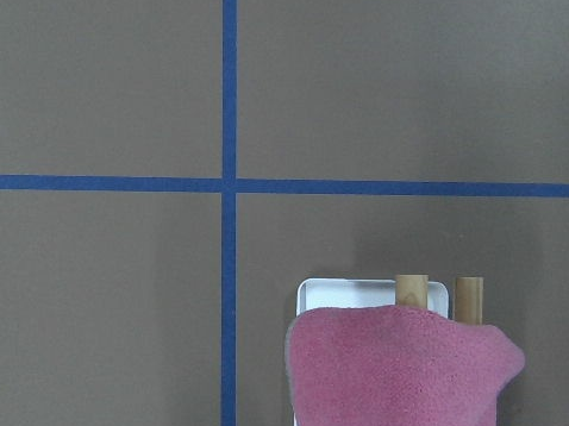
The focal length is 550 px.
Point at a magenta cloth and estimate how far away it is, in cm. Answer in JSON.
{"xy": [398, 384], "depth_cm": 25.3}
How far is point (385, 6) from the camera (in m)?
0.408
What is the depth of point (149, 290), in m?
0.382
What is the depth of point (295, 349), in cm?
29.2
